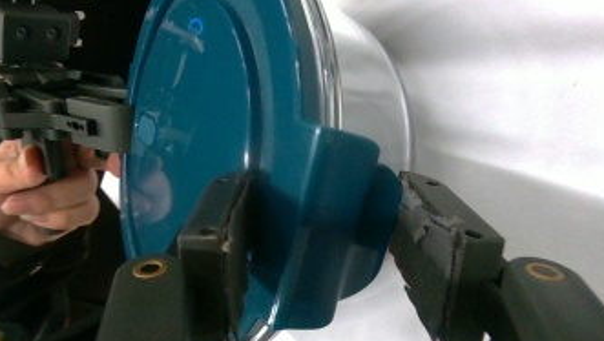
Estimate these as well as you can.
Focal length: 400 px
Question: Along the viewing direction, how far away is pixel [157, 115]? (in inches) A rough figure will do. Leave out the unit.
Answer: 7

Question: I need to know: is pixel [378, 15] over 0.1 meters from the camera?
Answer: Yes

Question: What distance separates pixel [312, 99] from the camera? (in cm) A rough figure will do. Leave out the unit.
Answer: 10

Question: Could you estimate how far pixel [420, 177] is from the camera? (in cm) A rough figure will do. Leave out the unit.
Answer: 10

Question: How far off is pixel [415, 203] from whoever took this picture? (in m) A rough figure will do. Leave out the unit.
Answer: 0.09

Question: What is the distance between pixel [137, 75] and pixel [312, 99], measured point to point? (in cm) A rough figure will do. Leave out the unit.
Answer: 13

